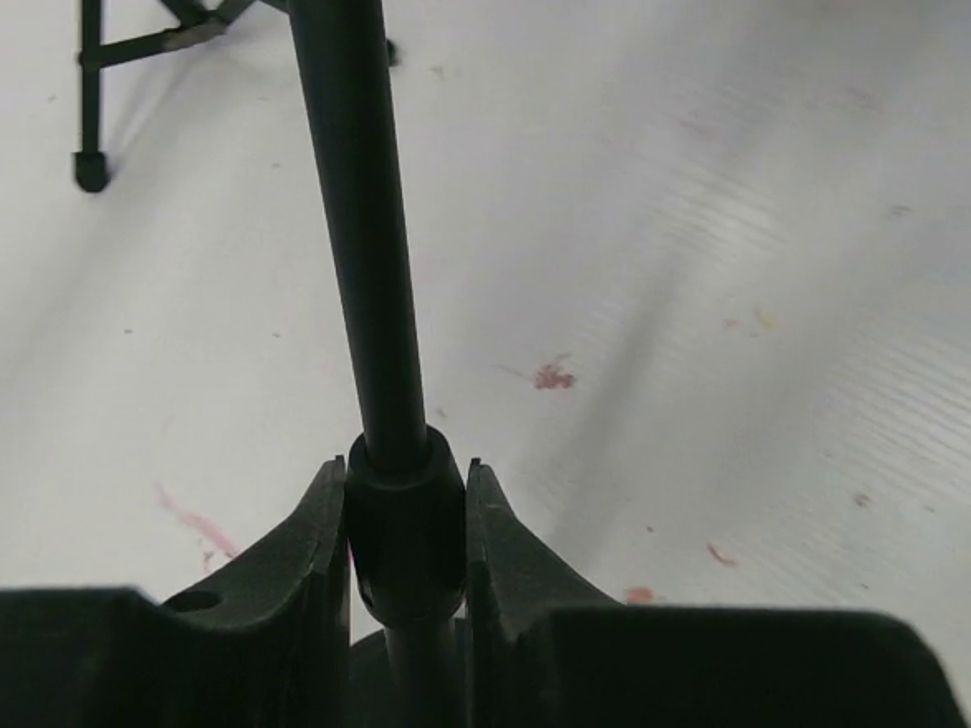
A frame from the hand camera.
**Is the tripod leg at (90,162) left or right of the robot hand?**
left

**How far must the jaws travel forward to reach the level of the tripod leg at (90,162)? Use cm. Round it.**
approx. 22 cm

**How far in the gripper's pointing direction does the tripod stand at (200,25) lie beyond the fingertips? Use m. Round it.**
approx. 0.26 m

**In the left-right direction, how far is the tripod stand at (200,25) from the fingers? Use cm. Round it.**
left 11 cm

